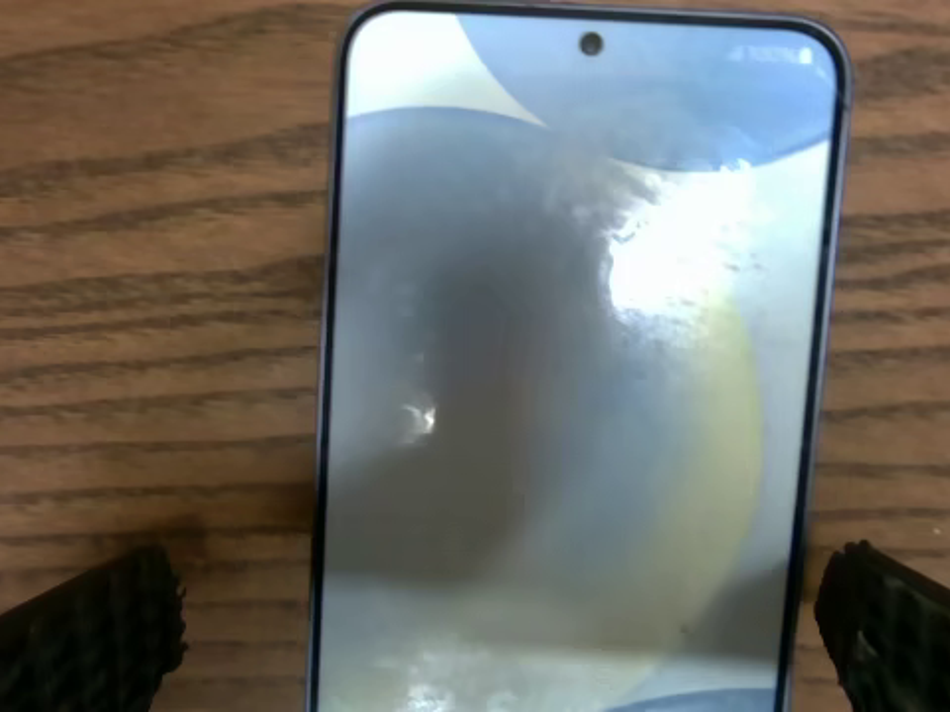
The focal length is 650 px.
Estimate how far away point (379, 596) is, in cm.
10.8
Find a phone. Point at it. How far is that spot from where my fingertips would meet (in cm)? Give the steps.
Where the fingertips would meet: at (482, 584), depth ≈ 9.5 cm
Phone: at (590, 149), depth ≈ 10.1 cm
Ahead = object depth − fingertip depth = 10.1 − 9.5 = 0.6 cm
Right of the fingertips ≈ 1.7 cm
Down from the fingertips ≈ -6.6 cm
Straight-line distance = √(ahead² + right² + down²) = √(0.6² + 1.7² + (-6.6)²) = 6.8 cm
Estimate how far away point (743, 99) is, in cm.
10.0
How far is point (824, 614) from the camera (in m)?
0.091
